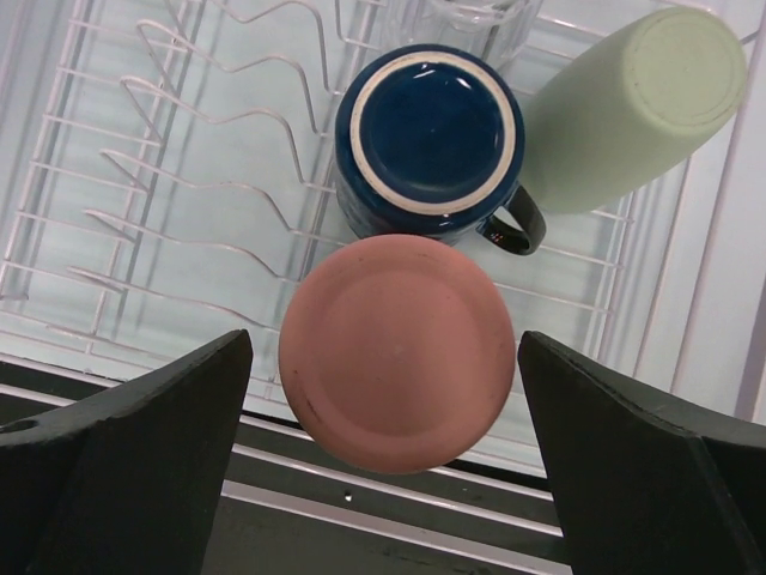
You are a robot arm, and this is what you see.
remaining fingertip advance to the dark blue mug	3.8 in.
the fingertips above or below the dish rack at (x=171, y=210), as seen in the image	Below.
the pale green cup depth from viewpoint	7.1 in.
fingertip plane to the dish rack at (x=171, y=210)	5.8 in.
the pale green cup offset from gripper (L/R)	Right by 4.2 in.
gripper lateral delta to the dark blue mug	Right by 0.7 in.
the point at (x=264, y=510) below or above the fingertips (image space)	Below.
